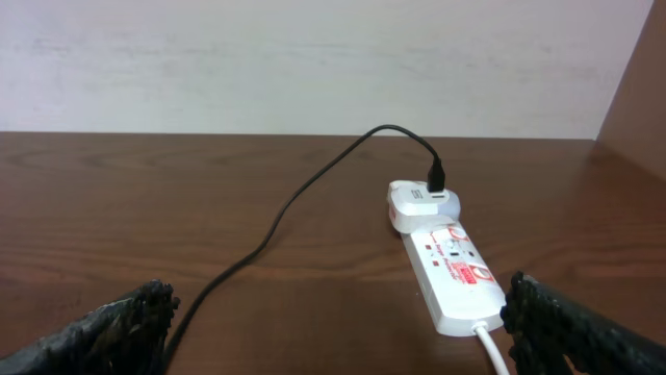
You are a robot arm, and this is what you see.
Tell me how far into the scene the spot at pixel (x=227, y=202) sits, measured from the camera. [inches] Answer in JSON.
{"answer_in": 17.0}
What's the camera depth reading for the spot at pixel (x=86, y=50)? [inches] Answer in JSON.
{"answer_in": 20.8}
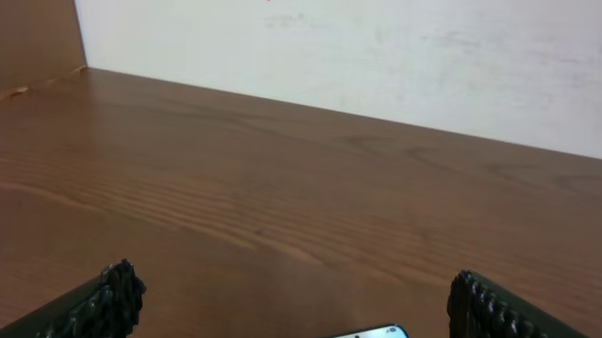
Tell me how far into the scene the spot at pixel (x=379, y=243) sits, measured from the camera. [inches] Answer in JSON.
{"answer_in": 13.9}
What's the camera depth reading for the spot at pixel (x=541, y=146)? [inches] Answer in JSON.
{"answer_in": 22.9}
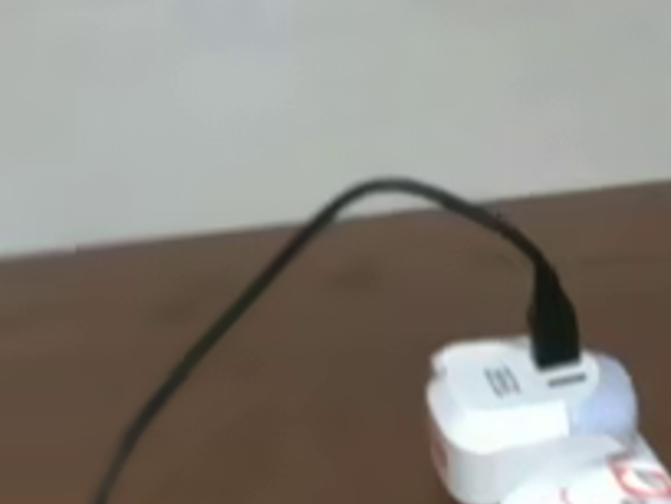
Tell me how far into the scene the spot at pixel (x=347, y=90) sits, measured from the camera. [inches] Answer in JSON.
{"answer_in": 23.8}
What's the camera depth reading for the spot at pixel (x=323, y=133)? [inches] Answer in JSON.
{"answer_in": 24.1}
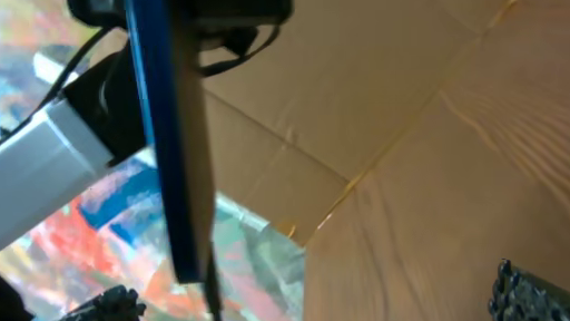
Tell me how far into the scene the spot at pixel (x=333, y=26) sits, measured from the camera. [inches] Answer in JSON.
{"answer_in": 26.9}
What's the camera depth reading for the spot at pixel (x=87, y=211)? [inches] Answer in JSON.
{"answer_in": 36.8}
